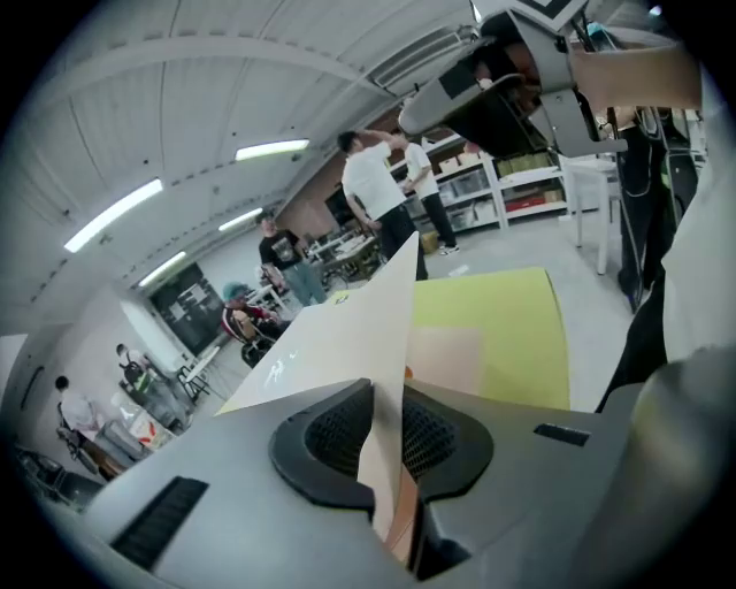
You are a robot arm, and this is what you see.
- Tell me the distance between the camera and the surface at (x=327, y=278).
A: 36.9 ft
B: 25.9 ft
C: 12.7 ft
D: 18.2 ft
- C
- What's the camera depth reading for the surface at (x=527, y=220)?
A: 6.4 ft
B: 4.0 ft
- A
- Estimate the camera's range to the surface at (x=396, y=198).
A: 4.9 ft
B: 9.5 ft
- A
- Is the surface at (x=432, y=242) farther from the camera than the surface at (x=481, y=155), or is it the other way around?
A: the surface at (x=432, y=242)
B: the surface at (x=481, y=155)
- A
